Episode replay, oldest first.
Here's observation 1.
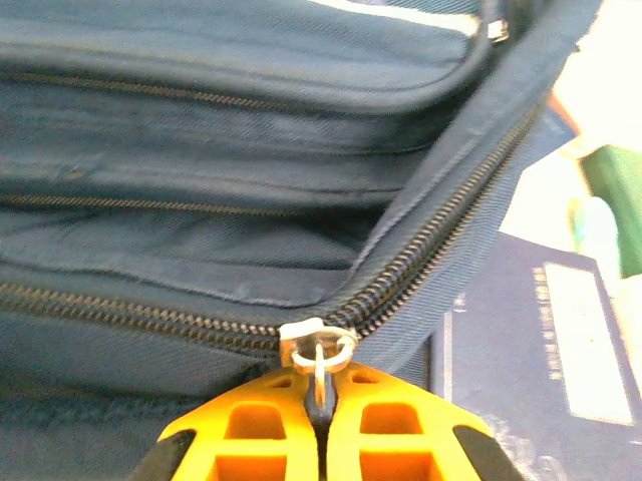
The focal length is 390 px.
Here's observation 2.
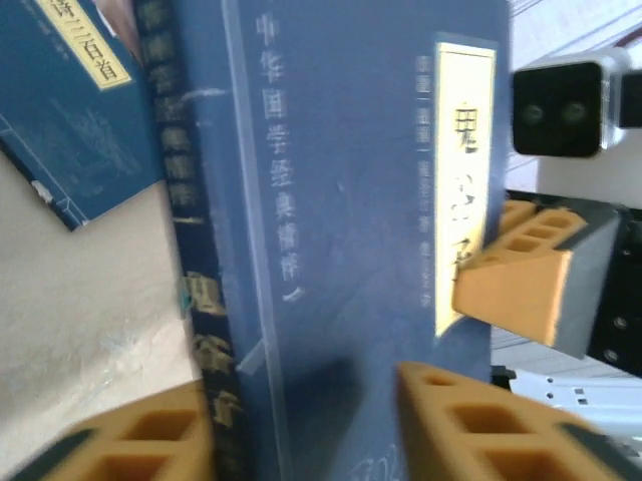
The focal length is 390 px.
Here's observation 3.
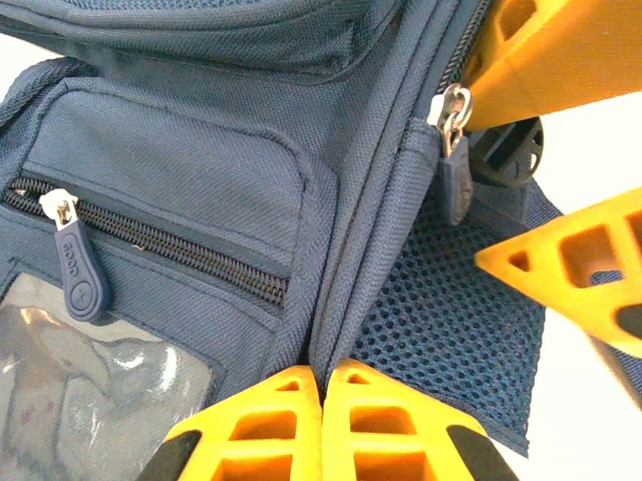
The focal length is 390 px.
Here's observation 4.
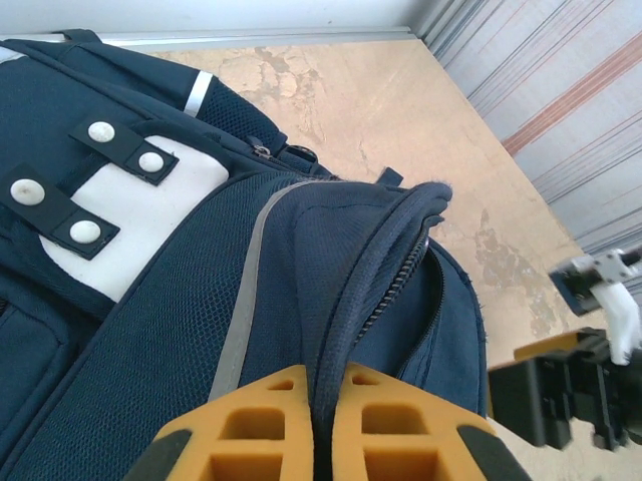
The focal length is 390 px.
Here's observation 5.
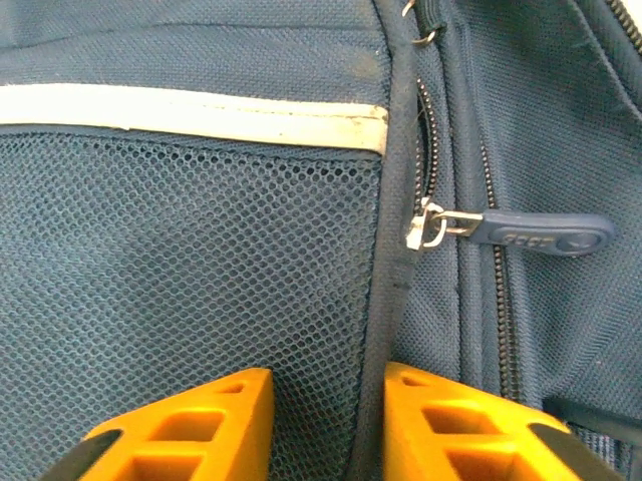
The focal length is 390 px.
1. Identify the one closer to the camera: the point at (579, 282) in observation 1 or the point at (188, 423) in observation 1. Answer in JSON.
{"result": "point at (188, 423) in observation 1"}
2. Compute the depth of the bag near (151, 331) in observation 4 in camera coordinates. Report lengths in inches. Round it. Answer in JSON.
{"result_in": 6}
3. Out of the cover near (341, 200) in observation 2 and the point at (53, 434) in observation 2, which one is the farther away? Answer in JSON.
{"result": "point at (53, 434) in observation 2"}
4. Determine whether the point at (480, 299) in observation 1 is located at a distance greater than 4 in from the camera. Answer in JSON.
{"result": true}
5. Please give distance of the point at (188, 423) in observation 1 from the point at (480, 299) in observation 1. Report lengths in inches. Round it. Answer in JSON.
{"result_in": 8}
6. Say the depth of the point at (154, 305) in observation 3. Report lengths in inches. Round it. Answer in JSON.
{"result_in": 4}
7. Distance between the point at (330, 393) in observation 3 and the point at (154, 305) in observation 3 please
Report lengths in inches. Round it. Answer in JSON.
{"result_in": 2}
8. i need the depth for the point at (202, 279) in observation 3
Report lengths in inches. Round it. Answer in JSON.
{"result_in": 4}
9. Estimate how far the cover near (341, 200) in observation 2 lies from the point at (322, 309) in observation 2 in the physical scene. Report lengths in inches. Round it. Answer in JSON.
{"result_in": 1}
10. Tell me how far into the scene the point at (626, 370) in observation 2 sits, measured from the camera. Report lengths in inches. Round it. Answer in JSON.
{"result_in": 6}
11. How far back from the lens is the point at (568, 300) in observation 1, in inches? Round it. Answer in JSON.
{"result_in": 10}
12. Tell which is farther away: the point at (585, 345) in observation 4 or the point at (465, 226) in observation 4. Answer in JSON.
{"result": "point at (465, 226) in observation 4"}
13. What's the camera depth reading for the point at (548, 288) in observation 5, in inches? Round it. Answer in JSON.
{"result_in": 5}
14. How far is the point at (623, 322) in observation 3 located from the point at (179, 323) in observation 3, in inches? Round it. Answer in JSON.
{"result_in": 4}
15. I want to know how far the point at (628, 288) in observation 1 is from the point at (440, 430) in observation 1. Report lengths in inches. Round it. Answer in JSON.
{"result_in": 11}
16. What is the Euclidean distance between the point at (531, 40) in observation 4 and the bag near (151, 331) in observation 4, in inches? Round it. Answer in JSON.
{"result_in": 28}
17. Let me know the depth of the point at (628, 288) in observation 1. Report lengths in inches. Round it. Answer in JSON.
{"result_in": 11}
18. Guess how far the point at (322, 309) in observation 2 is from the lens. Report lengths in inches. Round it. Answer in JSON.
{"result_in": 3}
